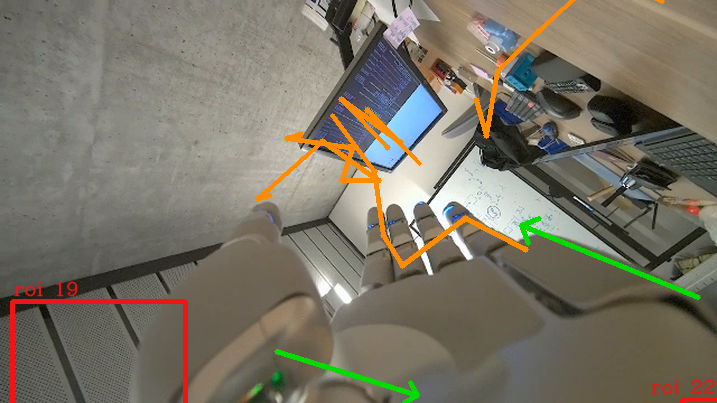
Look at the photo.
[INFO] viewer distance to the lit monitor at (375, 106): 82 centimetres
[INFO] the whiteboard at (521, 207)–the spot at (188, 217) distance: 209 centimetres
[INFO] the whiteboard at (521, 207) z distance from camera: 169 centimetres
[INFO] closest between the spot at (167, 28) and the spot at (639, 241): The spot at (167, 28)
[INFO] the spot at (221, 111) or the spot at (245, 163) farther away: The spot at (245, 163)
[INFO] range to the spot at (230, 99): 114 centimetres
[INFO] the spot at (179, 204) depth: 131 centimetres
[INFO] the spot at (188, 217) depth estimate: 141 centimetres
